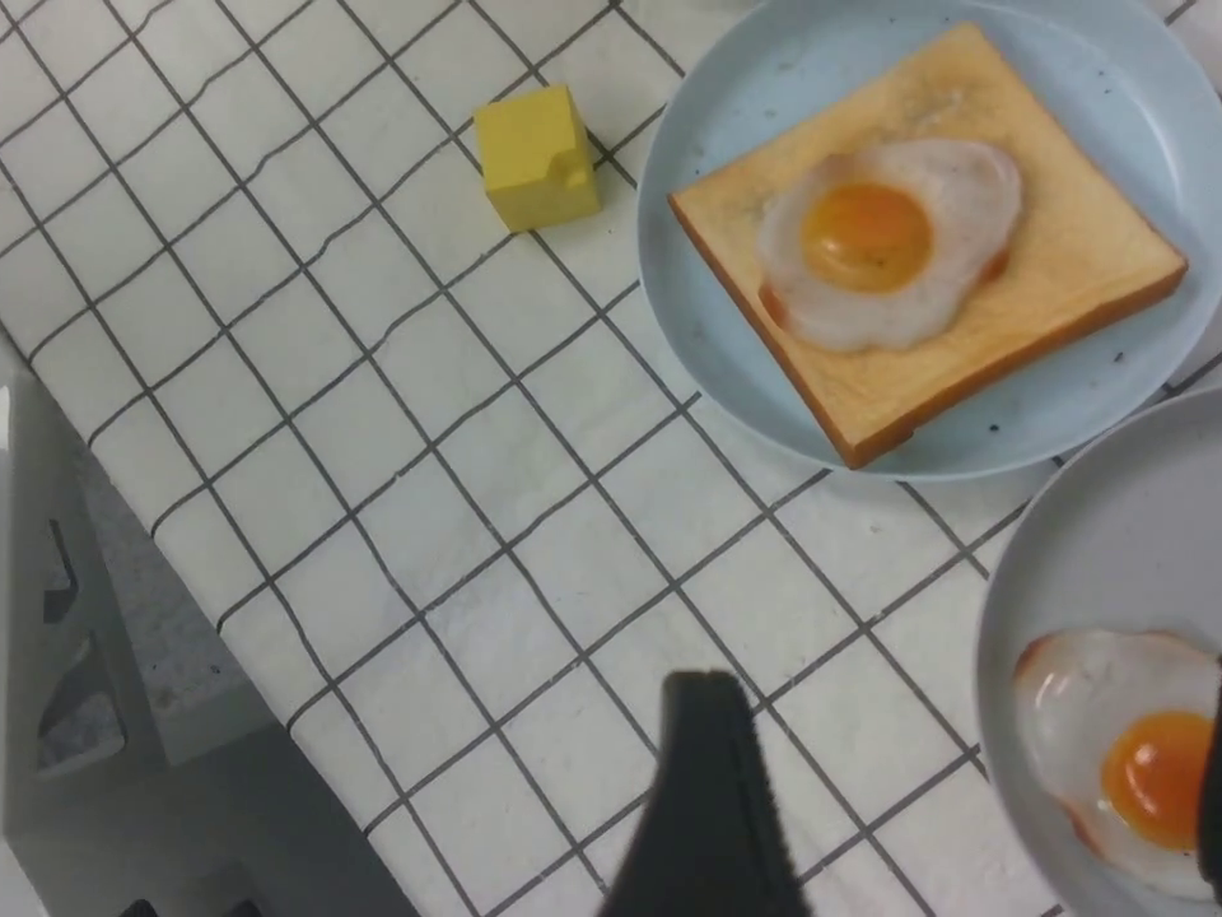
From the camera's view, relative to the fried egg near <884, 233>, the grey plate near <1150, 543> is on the right.
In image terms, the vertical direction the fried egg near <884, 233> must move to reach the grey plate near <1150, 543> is down.
